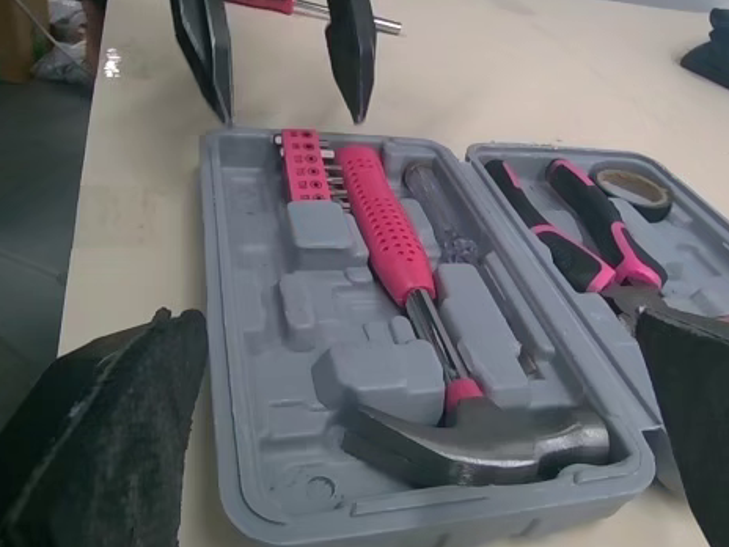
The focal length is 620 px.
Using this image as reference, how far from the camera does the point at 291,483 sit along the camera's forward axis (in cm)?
16.5

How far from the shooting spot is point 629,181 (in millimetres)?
339

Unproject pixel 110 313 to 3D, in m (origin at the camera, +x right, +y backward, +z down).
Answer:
(-0.085, -0.210, 0.013)

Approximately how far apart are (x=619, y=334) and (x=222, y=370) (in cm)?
14.0

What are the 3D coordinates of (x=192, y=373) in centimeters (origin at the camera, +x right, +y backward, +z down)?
(-2.5, -9.3, 1.5)

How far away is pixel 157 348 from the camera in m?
0.08

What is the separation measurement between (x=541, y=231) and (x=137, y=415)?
22.6cm

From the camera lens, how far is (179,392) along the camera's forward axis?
0.09 m

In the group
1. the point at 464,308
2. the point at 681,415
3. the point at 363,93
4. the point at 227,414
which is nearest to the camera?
the point at 681,415

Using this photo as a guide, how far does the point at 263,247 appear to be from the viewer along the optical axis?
240 mm

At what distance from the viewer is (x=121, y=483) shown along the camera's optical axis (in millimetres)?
67

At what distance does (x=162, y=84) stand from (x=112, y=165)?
0.323ft

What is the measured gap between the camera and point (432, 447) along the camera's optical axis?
0.17 m

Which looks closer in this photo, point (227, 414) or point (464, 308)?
point (227, 414)

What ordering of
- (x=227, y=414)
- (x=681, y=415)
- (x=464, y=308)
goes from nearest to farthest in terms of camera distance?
(x=681, y=415), (x=227, y=414), (x=464, y=308)

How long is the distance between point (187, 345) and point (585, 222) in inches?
9.50

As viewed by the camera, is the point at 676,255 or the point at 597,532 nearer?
the point at 597,532

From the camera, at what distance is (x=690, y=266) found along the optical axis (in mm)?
284

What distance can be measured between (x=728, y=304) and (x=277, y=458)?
196 mm

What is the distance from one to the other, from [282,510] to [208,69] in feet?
0.54

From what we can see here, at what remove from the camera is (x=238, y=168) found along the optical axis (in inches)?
11.26

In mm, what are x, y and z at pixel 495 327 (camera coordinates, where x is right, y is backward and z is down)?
(45, -214, 18)

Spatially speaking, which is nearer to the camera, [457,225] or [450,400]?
[450,400]
